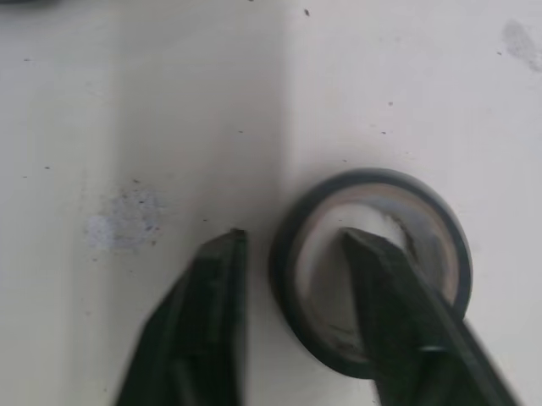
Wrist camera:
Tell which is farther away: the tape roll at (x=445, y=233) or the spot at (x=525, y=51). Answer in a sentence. Of the tape roll at (x=445, y=233) and the spot at (x=525, y=51), the more distant from the viewpoint is the spot at (x=525, y=51).
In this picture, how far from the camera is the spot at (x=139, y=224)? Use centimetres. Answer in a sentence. The estimated depth of the spot at (x=139, y=224) from the camera is 10.0cm.
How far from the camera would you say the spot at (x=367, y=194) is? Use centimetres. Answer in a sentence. The camera is separated from the spot at (x=367, y=194) by 9.4cm.
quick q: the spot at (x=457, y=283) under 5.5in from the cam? Yes
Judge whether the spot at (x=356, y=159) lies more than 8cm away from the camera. Yes
